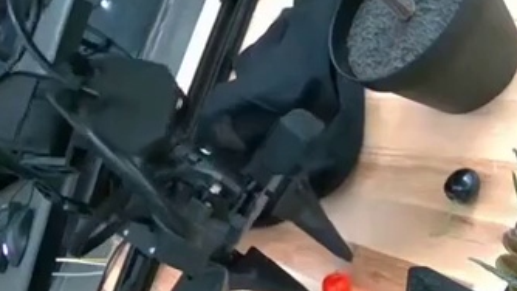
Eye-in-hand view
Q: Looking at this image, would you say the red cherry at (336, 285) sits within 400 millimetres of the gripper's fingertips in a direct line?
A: Yes
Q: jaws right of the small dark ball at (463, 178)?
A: No
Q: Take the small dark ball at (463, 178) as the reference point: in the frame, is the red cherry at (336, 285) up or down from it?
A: Down
